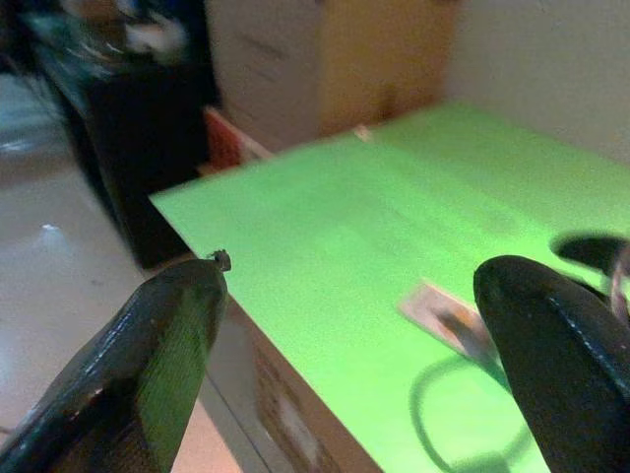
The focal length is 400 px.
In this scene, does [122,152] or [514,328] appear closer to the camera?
[514,328]

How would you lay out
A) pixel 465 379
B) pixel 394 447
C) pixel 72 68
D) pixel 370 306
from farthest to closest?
pixel 72 68, pixel 370 306, pixel 465 379, pixel 394 447

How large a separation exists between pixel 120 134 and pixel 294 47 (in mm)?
436

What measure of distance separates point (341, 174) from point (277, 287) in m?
0.224

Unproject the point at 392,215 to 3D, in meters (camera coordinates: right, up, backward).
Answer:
(0.089, 0.025, -0.473)

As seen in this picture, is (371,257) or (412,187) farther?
(412,187)

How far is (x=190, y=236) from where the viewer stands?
426mm

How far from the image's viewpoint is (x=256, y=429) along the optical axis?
80.4 cm

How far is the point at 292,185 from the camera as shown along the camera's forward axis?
1.677 feet

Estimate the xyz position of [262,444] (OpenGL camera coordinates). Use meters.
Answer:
(-0.106, -0.409, -0.784)

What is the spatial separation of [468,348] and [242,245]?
0.235 meters

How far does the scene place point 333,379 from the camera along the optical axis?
301 mm

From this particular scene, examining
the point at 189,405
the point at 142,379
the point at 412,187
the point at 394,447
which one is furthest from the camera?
the point at 412,187

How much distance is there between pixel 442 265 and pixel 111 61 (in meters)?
0.780

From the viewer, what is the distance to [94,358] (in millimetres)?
62

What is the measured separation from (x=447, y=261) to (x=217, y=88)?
668 millimetres

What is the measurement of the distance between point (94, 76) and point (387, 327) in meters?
0.758

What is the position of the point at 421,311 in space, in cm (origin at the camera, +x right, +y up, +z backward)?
(9.3, -6.6, -35.2)

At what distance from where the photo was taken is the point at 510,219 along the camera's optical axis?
0.483 metres

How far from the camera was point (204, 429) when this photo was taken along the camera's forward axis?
791 millimetres

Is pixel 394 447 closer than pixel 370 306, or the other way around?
pixel 394 447

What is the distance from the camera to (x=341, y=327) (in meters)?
0.339

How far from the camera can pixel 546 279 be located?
0.264 feet
